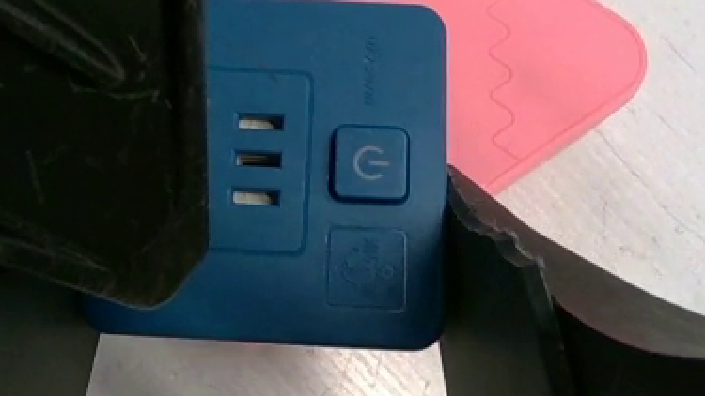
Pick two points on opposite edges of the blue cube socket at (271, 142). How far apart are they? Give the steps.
Physical size ≈ 5.7 cm
Opposite edges: (263, 339), (277, 0)
Size in the image = √((277 - 263)² + (339 - 0)²) = 339 px
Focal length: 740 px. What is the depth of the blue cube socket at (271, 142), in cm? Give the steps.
Distance from the camera = focal length × physical size / size in the image = 740 × 5.7 / 339 = 12.4 cm
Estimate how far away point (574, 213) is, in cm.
22.8
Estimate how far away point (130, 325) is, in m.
0.119
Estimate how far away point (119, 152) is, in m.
0.081
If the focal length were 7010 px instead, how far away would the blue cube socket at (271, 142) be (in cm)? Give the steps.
Distance from the camera = focal length × physical size / size in the image = 7010 × 5.7 / 339 = 117.9 cm
